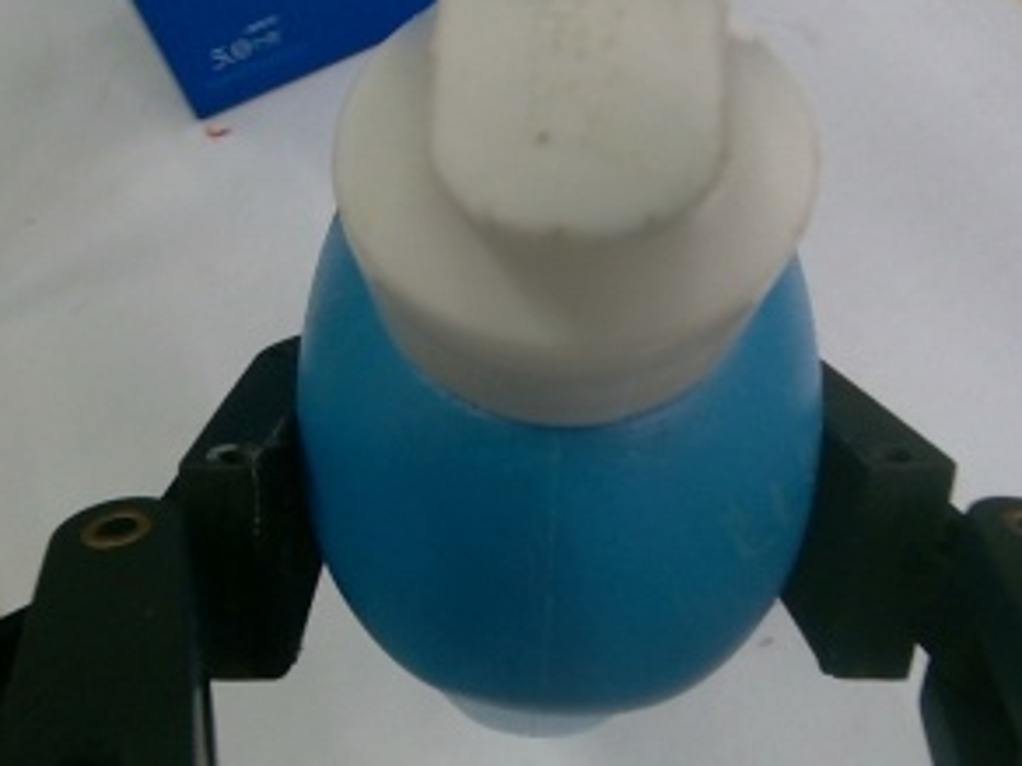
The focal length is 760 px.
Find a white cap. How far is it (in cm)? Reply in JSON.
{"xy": [579, 159], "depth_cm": 5.0}
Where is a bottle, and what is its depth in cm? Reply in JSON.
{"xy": [558, 358], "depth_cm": 5.5}
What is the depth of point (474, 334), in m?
0.055
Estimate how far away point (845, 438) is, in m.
0.080
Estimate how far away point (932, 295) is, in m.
0.292
